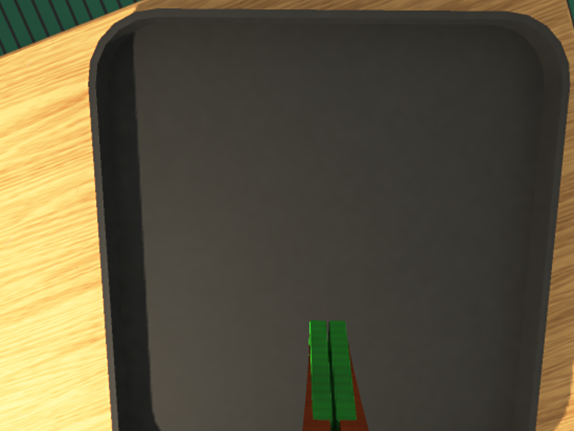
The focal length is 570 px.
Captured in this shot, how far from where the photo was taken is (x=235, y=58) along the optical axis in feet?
1.105

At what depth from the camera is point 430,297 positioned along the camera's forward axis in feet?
1.207

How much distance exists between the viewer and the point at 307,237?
359 millimetres

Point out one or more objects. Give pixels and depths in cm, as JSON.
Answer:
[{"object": "tray", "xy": [327, 221], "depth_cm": 35.7}]

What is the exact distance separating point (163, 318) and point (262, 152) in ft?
0.412

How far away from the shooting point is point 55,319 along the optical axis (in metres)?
0.368

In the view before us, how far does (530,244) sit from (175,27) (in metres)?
0.258

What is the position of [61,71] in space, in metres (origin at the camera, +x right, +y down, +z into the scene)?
(-0.134, -0.085, 0.339)

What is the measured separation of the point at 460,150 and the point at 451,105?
0.093 feet

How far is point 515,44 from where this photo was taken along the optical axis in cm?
33.9

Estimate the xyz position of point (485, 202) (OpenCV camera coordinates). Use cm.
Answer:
(12.6, -0.8, 35.7)

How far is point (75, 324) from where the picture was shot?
36.9 centimetres

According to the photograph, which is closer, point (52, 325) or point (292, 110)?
point (292, 110)

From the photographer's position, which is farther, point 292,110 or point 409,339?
point 409,339

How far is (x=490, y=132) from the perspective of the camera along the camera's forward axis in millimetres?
348

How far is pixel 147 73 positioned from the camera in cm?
33.7

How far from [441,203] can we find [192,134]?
6.32 inches
